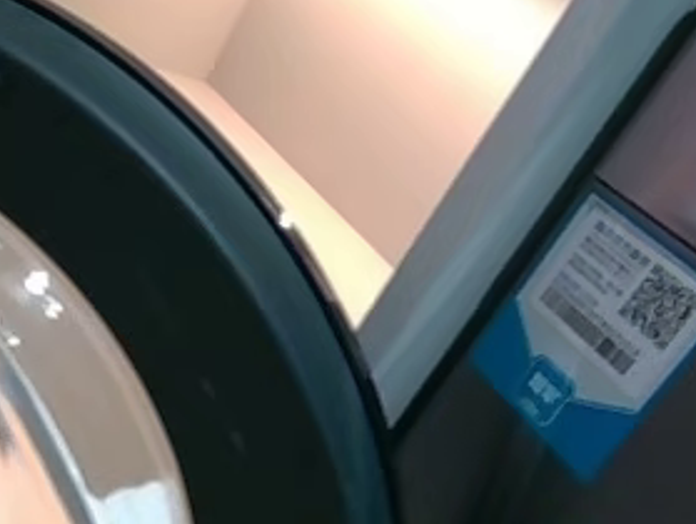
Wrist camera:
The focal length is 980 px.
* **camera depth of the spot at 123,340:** 28 cm.
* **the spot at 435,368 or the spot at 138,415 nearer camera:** The spot at 138,415.
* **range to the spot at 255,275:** 28 cm.
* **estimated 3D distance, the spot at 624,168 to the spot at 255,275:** 12 cm.
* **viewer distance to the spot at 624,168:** 31 cm.
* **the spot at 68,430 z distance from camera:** 28 cm.
